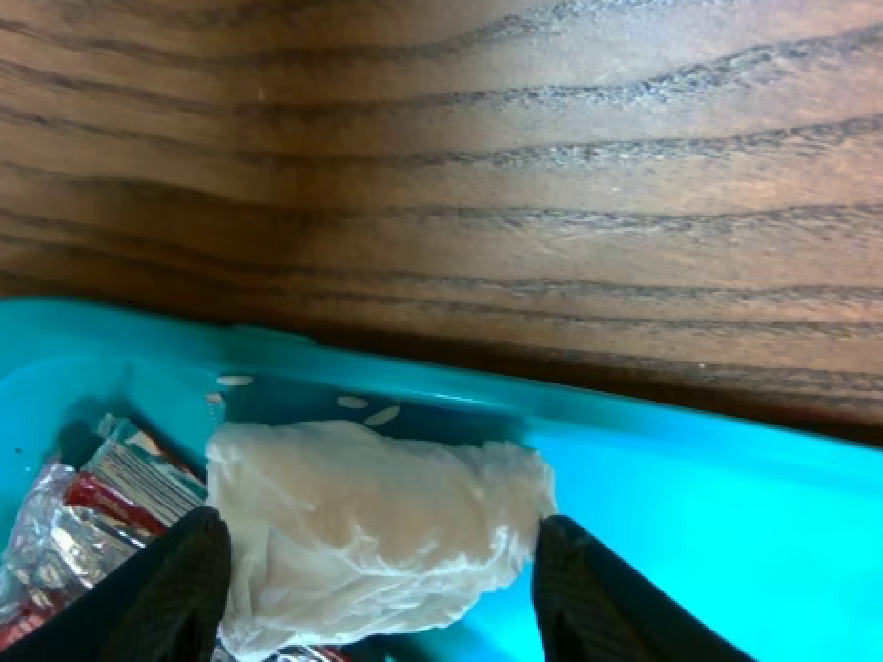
**Question:** What distance separates the white tissue from the camera?
**Answer:** It's about 9.4cm away.

